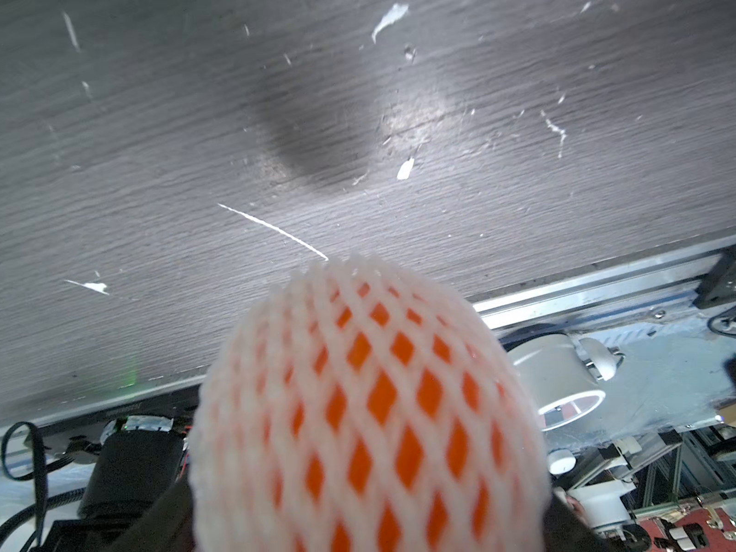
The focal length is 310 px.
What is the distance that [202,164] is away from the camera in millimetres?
137

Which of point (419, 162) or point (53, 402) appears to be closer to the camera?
point (419, 162)

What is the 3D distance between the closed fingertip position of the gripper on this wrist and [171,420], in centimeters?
25.9

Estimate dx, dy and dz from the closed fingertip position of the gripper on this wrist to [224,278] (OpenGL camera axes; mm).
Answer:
(-84, 46, -89)

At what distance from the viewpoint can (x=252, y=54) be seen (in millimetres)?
113

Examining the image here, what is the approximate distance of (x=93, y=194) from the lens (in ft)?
0.449

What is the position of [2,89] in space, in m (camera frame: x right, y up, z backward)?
(-0.136, 0.065, -0.105)

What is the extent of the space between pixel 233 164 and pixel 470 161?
0.389 feet

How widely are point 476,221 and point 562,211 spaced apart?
5.6 cm

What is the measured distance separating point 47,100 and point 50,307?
0.409 ft

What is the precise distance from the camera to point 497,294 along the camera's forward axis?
246 millimetres

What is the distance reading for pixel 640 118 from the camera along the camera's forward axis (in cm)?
16.5

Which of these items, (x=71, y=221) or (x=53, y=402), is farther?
(x=53, y=402)

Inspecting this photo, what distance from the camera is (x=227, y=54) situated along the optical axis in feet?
0.367

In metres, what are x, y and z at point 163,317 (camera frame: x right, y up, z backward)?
(-0.136, -0.025, -0.199)

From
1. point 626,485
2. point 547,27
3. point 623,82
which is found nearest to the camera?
point 547,27

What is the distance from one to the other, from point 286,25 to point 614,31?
5.41 inches

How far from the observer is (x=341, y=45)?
117mm

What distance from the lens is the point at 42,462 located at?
22.7 centimetres

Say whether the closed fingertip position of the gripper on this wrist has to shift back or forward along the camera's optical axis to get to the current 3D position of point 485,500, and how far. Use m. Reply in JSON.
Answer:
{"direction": "back", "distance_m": 0.049}

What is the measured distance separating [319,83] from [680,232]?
10.76 inches

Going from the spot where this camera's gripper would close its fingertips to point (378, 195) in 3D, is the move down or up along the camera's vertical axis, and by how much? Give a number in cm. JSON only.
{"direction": "up", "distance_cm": 8.8}

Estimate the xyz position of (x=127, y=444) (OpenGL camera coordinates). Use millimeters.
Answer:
(-215, -140, -268)

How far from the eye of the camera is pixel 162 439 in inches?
10.74

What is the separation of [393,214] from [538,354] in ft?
0.622

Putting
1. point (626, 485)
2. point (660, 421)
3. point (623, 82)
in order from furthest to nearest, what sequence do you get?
point (626, 485) > point (660, 421) > point (623, 82)

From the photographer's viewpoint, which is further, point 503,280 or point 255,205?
point 503,280
